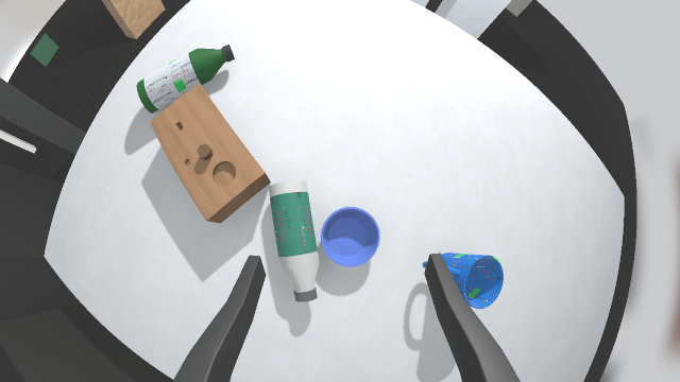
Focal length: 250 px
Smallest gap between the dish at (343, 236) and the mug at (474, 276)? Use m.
0.069

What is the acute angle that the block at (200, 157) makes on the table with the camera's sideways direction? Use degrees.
49

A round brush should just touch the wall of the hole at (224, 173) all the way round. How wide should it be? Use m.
0.033

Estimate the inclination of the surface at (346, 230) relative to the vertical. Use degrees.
90

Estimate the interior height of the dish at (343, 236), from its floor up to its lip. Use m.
0.026

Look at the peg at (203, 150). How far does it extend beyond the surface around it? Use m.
0.013

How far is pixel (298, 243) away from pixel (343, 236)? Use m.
0.081

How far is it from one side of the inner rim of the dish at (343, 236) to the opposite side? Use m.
0.076

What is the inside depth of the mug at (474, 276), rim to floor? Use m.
0.095

